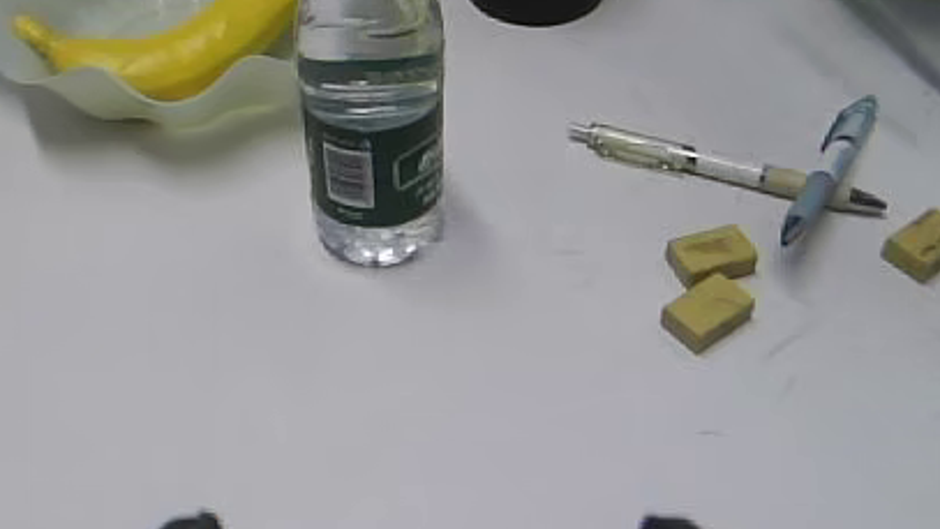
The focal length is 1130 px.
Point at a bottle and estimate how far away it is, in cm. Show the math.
Pixel: (370, 45)
Endpoints: (299, 54), (442, 54)
Size in the image = 442 − 299 = 143 px
Physical size ≈ 5.4 cm
Depth = focal length × physical size / size in the image = 1130 × 5.4 / 143 = 42.7 cm
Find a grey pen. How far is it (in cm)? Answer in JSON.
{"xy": [617, 144], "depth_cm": 53.5}
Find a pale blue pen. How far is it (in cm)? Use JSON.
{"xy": [853, 125], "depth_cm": 52.5}
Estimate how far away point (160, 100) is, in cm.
55.5
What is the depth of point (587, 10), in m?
0.620
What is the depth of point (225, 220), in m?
0.516
